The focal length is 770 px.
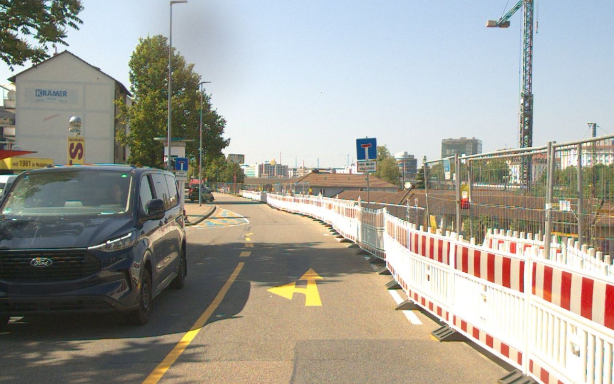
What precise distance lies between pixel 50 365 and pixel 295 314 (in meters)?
3.43

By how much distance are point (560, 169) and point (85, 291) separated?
5.32 meters

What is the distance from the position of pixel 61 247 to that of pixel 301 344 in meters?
3.00

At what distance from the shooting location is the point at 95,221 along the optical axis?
9392mm

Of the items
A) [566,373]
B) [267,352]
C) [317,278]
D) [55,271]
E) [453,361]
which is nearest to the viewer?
[566,373]

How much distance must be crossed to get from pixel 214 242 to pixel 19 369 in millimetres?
16783

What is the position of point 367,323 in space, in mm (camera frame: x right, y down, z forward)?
(730, 1503, 9218)

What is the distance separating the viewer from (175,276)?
39.1 feet

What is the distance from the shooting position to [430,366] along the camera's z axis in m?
6.89

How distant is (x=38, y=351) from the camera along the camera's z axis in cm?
812

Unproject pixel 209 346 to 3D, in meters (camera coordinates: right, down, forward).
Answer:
(-1.00, 1.52, 7.99)

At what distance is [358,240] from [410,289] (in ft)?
32.7

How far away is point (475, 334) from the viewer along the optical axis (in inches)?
299

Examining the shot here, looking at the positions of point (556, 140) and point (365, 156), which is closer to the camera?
point (556, 140)

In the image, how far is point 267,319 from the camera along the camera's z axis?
9.73 meters

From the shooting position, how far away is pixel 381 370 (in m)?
6.75

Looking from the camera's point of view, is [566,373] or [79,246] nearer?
[566,373]

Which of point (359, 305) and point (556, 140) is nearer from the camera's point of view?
point (556, 140)

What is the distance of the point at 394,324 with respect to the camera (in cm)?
917

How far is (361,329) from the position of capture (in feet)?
29.3

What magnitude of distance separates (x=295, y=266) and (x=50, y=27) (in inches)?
391

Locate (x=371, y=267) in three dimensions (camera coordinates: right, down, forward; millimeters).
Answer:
(1325, 1477, 15794)

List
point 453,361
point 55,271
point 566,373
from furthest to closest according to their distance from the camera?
point 55,271 > point 453,361 > point 566,373
